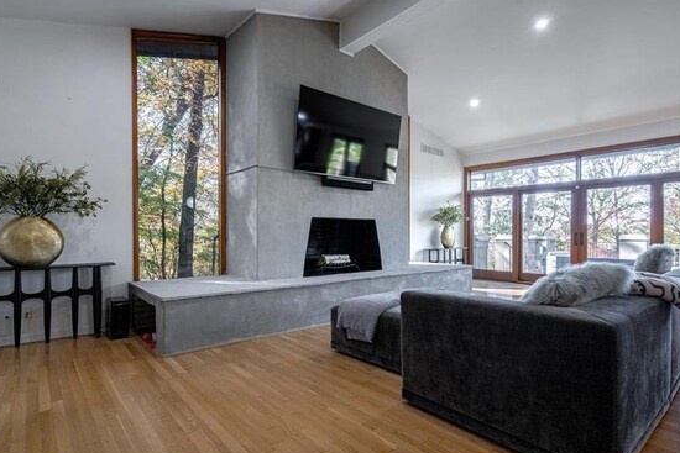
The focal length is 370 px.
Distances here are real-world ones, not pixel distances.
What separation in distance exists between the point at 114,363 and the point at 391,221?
12.1 feet

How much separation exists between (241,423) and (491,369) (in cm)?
135

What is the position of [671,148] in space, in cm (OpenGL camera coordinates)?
(517, 121, -561)

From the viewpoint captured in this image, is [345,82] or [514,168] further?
[514,168]

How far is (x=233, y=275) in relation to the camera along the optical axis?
4545 millimetres

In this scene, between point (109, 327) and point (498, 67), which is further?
point (498, 67)

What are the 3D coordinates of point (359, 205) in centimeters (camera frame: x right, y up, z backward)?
(27, 28, -508)

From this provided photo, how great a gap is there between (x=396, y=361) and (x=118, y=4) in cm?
413

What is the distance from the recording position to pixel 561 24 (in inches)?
169

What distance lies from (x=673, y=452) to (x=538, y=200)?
20.3ft

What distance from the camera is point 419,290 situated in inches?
85.1

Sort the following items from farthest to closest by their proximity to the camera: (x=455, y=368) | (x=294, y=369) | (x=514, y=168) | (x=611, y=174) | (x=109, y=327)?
(x=514, y=168), (x=611, y=174), (x=109, y=327), (x=294, y=369), (x=455, y=368)

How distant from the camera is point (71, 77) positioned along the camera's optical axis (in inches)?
154

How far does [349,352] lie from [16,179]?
10.5 feet

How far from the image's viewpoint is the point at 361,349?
9.75ft

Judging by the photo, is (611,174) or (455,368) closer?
(455,368)

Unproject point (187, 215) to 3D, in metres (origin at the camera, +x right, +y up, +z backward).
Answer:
(-1.79, 0.12, -4.54)

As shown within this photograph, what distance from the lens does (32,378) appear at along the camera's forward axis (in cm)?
275

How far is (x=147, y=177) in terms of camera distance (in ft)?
14.2

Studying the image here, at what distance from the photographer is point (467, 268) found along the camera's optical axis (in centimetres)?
618

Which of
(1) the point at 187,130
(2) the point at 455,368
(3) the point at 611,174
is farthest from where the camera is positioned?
(3) the point at 611,174

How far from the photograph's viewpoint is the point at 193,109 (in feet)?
15.3

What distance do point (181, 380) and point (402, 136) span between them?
4.45 metres
